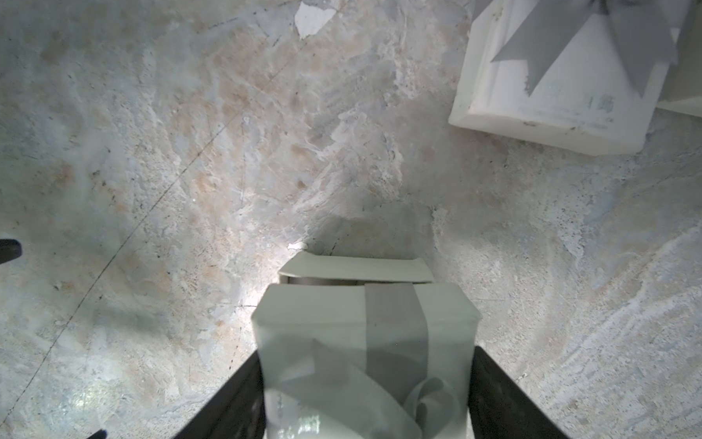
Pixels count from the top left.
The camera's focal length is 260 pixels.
How far would I have to move to get from the surface at column 647, row 399 to the surface at column 524, row 401 in a straight line?
[A] 9.2 cm
[B] 34.7 cm
[C] 17.9 cm

[C] 17.9 cm

the depth at the ribboned lid at column 348, row 317?
[A] 8.5 cm
[B] 16.4 cm
[C] 4.4 cm
[D] 2.3 cm

[A] 8.5 cm

How far off is the surface at column 155, row 369 from whoever took this picture?
[A] 6.2 cm
[B] 10.4 cm
[C] 17.3 cm

[C] 17.3 cm

From where the camera sits, does the surface at column 524, row 401 lie nearer than the surface at column 340, row 32?
[A] No
[B] Yes

[B] Yes

Straight-line distance, the surface at column 161, row 290 to the ribboned lid at column 348, row 317?
[A] 29.7 cm
[B] 6.4 cm
[C] 64.1 cm
[D] 13.8 cm

[D] 13.8 cm

In three-dimensional space, how far apart are the surface at column 114, row 152 and the surface at column 155, row 369?
[A] 7.3 cm
[B] 12.4 cm

[B] 12.4 cm

